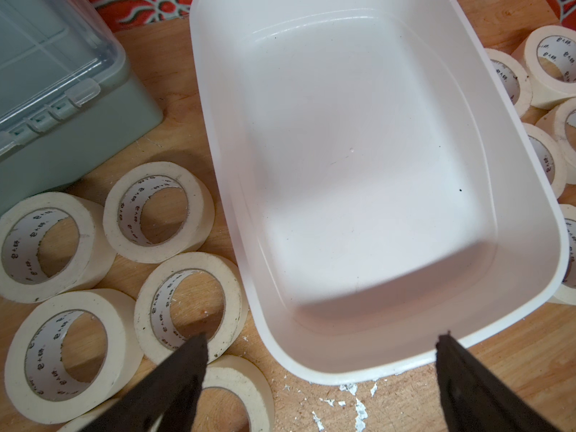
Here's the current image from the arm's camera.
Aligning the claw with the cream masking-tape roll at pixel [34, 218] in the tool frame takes 336 millimetres to the left and 50 millimetres down.
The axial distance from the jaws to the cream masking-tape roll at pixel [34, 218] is 190 millimetres.
